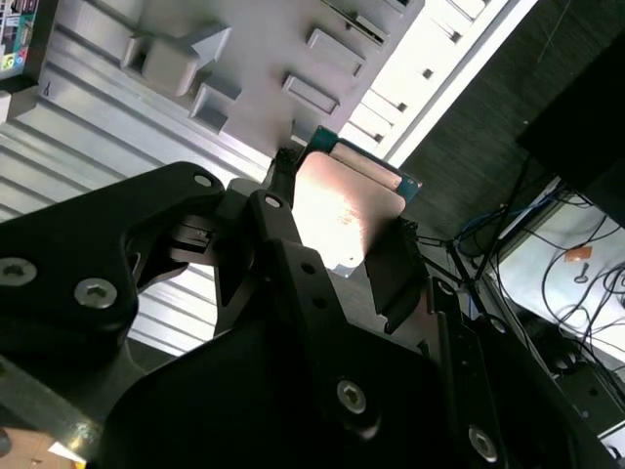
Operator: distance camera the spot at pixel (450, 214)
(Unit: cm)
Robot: ~145.3 centimetres
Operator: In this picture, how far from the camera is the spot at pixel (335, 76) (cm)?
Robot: ~37.9 centimetres
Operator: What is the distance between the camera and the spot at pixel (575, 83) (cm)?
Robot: ~116.4 centimetres
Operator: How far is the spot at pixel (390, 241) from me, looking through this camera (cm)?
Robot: ~14.6 centimetres
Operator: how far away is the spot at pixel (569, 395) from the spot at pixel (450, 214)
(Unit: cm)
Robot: ~108.3 centimetres
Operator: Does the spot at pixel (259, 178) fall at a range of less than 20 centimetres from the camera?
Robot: no
